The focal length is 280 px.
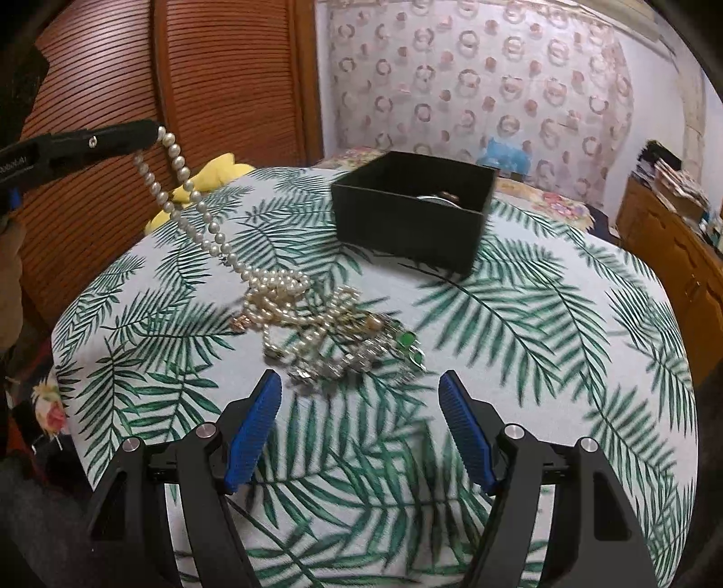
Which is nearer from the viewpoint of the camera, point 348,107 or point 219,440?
point 219,440

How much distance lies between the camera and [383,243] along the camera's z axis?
0.761 ft

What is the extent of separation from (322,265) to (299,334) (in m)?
0.074

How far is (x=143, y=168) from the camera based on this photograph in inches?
4.31

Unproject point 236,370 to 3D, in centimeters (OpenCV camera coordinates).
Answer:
(-7.9, 4.1, 16.2)

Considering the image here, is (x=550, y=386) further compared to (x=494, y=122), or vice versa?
(x=494, y=122)

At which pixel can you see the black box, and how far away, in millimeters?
[409, 217], 201 millimeters

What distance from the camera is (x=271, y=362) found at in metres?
0.166

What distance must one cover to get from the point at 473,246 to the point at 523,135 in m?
1.989

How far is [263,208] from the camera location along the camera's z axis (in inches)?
12.79

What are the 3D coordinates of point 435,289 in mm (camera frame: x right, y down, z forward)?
(57, -12, 204)

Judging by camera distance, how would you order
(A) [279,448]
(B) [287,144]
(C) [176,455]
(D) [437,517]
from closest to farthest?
(C) [176,455] → (D) [437,517] → (A) [279,448] → (B) [287,144]

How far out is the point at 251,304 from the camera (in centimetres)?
19.9

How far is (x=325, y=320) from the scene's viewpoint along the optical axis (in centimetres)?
18.7

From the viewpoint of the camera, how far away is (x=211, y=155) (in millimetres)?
843

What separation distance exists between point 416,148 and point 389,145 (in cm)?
22.3

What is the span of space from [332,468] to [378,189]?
0.270m

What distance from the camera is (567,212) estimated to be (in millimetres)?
958
